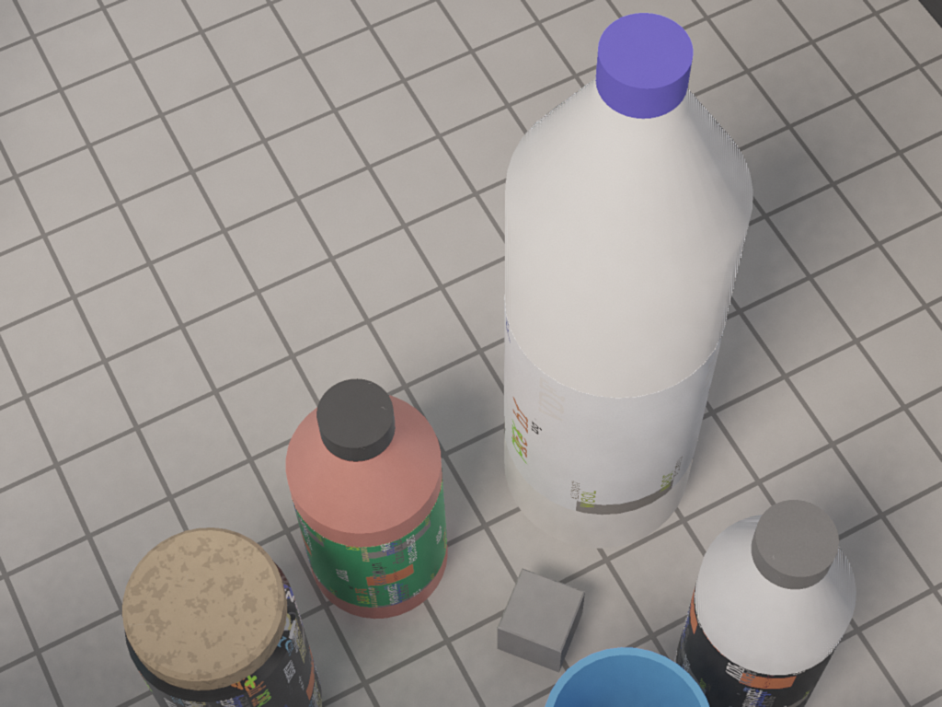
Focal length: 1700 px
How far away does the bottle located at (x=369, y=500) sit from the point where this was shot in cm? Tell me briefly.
Close to 67.7 cm.
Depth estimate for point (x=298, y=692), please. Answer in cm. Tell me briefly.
It's about 69.0 cm away.
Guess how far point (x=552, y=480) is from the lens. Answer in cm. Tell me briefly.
It's 73.8 cm away.
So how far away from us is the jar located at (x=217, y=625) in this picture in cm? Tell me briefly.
63.2 cm from the camera.
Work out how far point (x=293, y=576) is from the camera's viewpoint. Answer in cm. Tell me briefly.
Close to 78.5 cm.
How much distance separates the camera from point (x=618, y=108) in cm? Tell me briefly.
Estimated at 54.2 cm.
